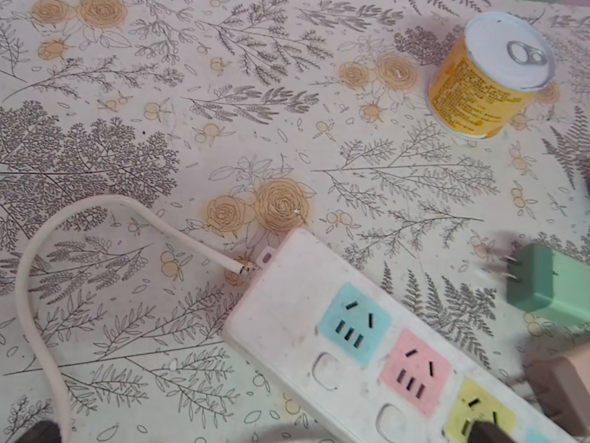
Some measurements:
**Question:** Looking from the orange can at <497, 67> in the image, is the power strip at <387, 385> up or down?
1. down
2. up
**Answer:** 1

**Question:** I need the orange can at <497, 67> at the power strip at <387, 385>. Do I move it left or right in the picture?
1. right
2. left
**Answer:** 2

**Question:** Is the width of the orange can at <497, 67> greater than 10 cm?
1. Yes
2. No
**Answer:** 2

